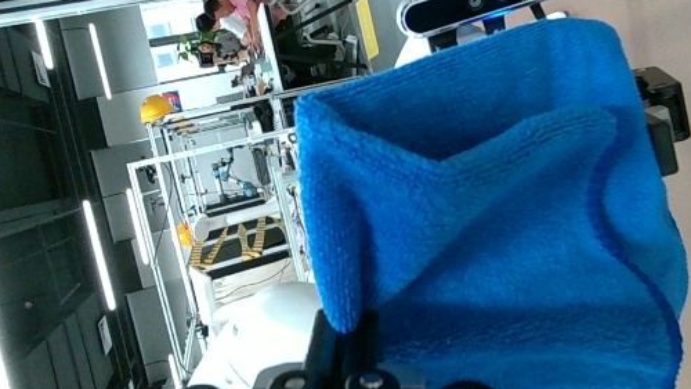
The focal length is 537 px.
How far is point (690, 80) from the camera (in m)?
0.619
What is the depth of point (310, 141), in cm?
13.8
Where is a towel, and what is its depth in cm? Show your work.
Position in the image: (517, 226)
Edges: (328, 318), (673, 218)
Apparent size = √((673 - 328)² + (318 - 218)²) = 359 px
Real size ≈ 10.4 cm
Depth = focal length × real size / apparent size = 537 × 10.4 / 359 = 15.6 cm
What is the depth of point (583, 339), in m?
0.152
